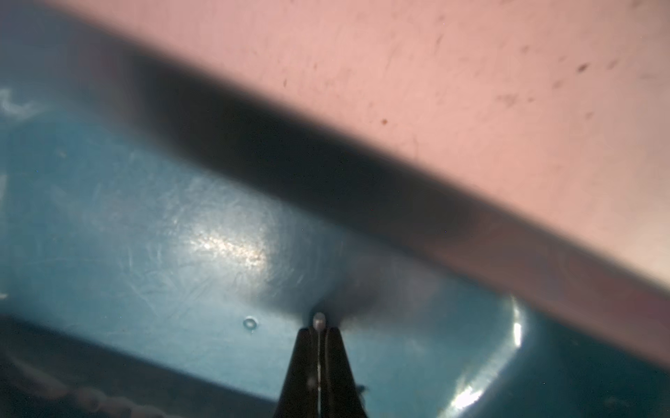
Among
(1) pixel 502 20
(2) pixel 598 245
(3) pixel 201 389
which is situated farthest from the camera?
(3) pixel 201 389

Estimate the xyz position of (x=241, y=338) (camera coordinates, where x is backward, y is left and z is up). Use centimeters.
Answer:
(-10.4, 3.8, -5.4)

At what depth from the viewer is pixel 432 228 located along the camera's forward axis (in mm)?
87

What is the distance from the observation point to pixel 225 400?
0.116m

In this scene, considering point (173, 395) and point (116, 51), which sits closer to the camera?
point (116, 51)

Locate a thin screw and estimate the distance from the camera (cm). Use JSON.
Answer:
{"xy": [318, 319], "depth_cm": 9.8}

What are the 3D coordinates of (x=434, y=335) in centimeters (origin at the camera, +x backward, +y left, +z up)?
(-10.3, -4.7, -5.2)

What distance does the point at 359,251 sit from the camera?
9.0 centimetres

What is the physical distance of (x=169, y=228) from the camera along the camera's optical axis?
0.289ft

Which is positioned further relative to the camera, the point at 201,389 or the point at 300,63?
the point at 201,389

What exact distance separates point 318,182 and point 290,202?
0.040ft

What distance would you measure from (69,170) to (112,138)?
0.021 meters

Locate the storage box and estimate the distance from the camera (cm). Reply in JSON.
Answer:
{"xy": [145, 216], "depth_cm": 8.7}

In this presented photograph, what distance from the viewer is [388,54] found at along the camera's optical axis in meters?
0.070

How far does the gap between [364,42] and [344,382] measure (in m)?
0.092

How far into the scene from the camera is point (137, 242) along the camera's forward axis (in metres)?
0.090

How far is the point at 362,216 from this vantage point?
0.281ft

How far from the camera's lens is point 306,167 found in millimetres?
80

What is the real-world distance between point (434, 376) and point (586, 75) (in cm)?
12.1
